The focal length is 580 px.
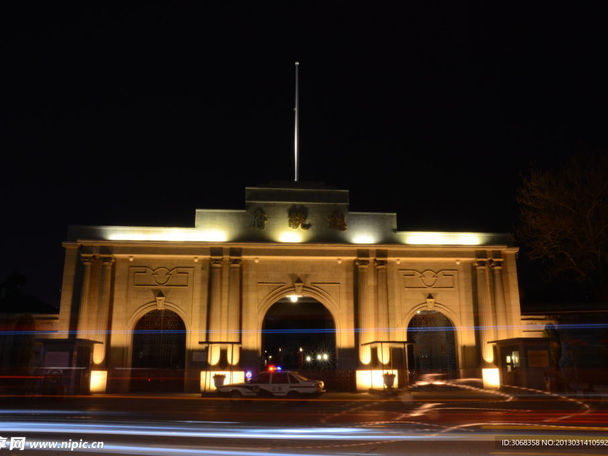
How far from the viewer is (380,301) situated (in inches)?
1237

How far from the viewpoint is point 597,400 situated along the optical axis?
2045 cm

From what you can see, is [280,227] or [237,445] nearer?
[237,445]

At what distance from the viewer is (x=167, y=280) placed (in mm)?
31228

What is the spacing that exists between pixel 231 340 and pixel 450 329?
12.2 m

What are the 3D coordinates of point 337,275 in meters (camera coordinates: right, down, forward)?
(1.83, 2.61, 32.15)

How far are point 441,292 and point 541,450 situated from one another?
23.0m

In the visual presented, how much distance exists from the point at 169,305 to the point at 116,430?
19.6m

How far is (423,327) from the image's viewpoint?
32883 mm

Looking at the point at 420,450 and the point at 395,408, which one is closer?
the point at 420,450

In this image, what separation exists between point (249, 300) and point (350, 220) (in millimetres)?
7213

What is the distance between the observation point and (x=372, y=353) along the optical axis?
2997 cm

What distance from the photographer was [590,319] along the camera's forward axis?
2859 cm

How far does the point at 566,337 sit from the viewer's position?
100 feet

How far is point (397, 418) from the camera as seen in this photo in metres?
15.3

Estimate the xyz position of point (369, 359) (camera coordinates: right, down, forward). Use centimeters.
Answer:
(338, 679, 3016)

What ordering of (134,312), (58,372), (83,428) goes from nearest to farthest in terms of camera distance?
(83,428) → (58,372) → (134,312)

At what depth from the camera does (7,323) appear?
29.4m

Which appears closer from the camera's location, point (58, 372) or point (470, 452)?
point (470, 452)

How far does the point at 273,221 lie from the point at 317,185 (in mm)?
3350

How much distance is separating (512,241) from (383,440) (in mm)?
24719

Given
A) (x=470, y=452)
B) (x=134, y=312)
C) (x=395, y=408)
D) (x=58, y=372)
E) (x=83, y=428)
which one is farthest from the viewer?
(x=134, y=312)

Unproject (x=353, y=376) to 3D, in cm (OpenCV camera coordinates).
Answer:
(256, 767, 3023)
